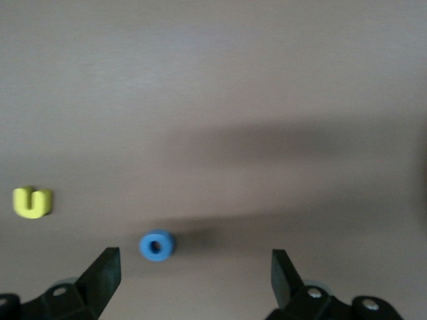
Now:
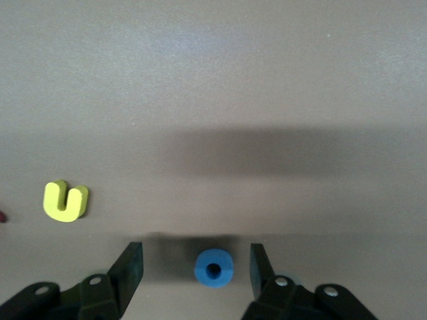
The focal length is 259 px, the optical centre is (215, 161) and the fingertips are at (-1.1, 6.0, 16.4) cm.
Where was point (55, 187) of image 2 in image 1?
[22, 192]
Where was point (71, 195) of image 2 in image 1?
[35, 197]
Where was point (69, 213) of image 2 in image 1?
[35, 211]
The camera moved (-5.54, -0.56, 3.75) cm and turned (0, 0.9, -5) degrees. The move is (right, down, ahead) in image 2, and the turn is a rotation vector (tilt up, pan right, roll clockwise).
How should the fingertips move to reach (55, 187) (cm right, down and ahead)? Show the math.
Match in image 1: (22, 192)
Lens distortion: small
Without the rotation = (22, 192) rotated by (0, -0.9, 5) degrees = (14, 175)
Disparity in x = 14 - 55 = -41 px
Pixels from centre = 14 - 215 = -201 px
Depth = (focal length * move right - pixels from centre * move ahead) / disparity = (259 * (-5.54) - (-201) * 3.75) / (-41) = (-1434.86 - (-753.75)) / (-41) = -681.11 / (-41) = 16.6 cm
Right of the camera = (x - centre x) * depth / focal length = (55 - 215) * 16.6 / 259 = -10.3 cm
Down from the camera = (y - centre y) * depth / focal length = (187 - 161) * 16.6 / 259 = 1.7 cm
From the fingertips = (right, down, depth) - fingertips = (-10.3, 1.7, 16.6) - (-1.1, 6.0, 16.4) = (-9.2, -4.3, 0.2) cm
Between the fingers? no
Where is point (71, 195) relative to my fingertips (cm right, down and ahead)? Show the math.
Match in image 1: (35, 197)
Lens distortion: small
Without the rotation = (35, 197) rotated by (0, -0.9, 5) degrees = (26, 181)
Disparity in x = 26 - 71 = -45 px
Pixels from centre = 26 - 215 = -189 px
Depth = (focal length * move right - pixels from centre * move ahead) / disparity = (259 * (-5.54) - (-189) * 3.75) / (-45) = (-1434.86 - (-708.75)) / (-45) = -726.11 / (-45) = 16.1 cm
Right of the camera = (x - centre x) * depth / focal length = (71 - 215) * 16.1 / 259 = -9.0 cm
Down from the camera = (y - centre y) * depth / focal length = (195 - 161) * 16.1 / 259 = 2.1 cm
From the fingertips = (right, down, depth) - fingertips = (-9.0, 2.1, 16.1) - (-1.1, 6.0, 16.4) = (-7.9, -3.9, -0.3) cm
Between the fingers? no
